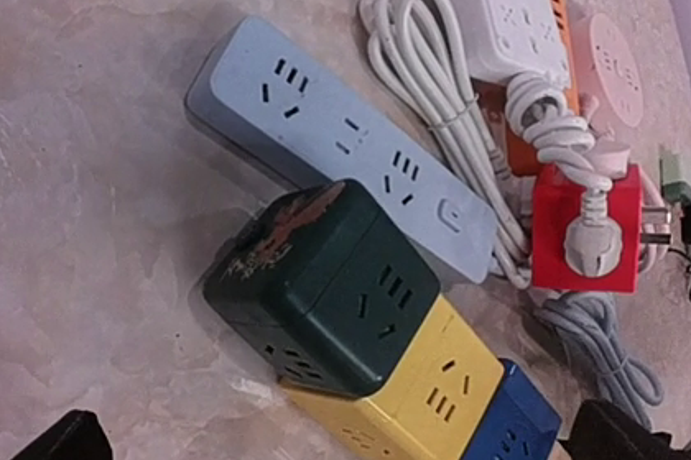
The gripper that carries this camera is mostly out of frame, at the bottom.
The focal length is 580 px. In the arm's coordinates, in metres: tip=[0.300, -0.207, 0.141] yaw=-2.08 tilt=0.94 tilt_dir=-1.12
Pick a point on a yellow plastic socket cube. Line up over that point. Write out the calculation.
Yellow plastic socket cube: at (415, 426)
Spot straight below the gripper: (116, 372)
Offset right in the picture ≈ 0.094 m
Offset up in the picture ≈ -0.021 m
Picture right, in the arm's axes = (cos(yaw), sin(yaw)) = (cos(-2.08), sin(-2.08)) = (-0.487, -0.873)
Picture up, in the arm's axes = (-sin(yaw), cos(yaw)) = (0.873, -0.487)
Move = offset right × picture right + offset up × picture up = 0.094 × (-0.487, -0.873) + (-0.021) × (0.873, -0.487) = (-0.064, -0.072) m
Target = tip + move = (0.300, -0.207) + (-0.064, -0.072) = (0.236, -0.279) m
Distance to move = √((-0.064)² + (-0.072)²) = 0.096 m
Lined up to begin with (within 0.02 m)? 0.096 ≥ 0.02, so no
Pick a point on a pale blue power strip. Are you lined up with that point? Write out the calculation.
Pale blue power strip: at (260, 89)
Spot straight below the gripper: (116, 372)
Offset right in the picture ≈ 0.045 m
Offset up in the picture ≈ 0.111 m
Picture right, in the arm's axes = (cos(yaw), sin(yaw)) = (cos(-2.08), sin(-2.08)) = (-0.487, -0.873)
Picture up, in the arm's axes = (-sin(yaw), cos(yaw)) = (0.873, -0.487)
Move = offset right × picture right + offset up × picture up = 0.045 × (-0.487, -0.873) + 0.111 × (0.873, -0.487) = (0.075, -0.093) m
Target = tip + move = (0.300, -0.207) + (0.075, -0.093) = (0.375, -0.300) m
Distance to move = √(0.075² + (-0.093)²) = 0.119 m
Lined up (within 0.02 m)? 0.119 ≥ 0.02, so no
